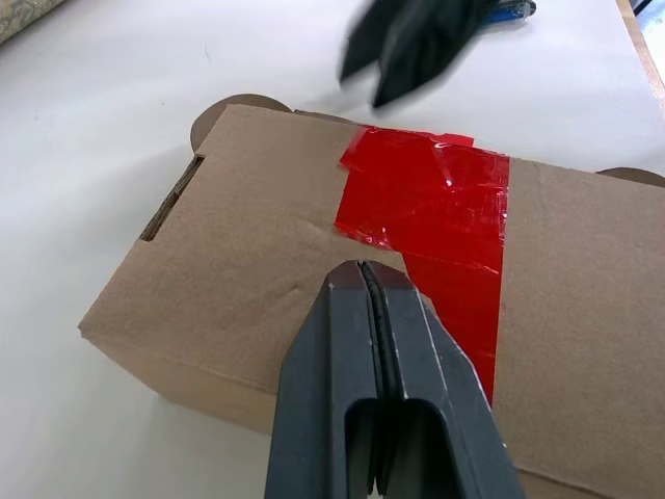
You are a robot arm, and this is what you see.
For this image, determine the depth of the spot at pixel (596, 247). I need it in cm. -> It's about 11.0 centimeters away.
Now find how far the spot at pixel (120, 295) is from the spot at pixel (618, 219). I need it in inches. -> It comes to 5.3 inches.
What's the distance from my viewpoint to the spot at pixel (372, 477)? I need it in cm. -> About 6.3 centimeters from the camera.
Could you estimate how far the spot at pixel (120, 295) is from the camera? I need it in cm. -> Approximately 9.7 centimeters.
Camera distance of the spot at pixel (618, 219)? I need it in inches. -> Roughly 4.5 inches.
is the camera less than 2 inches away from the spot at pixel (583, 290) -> no
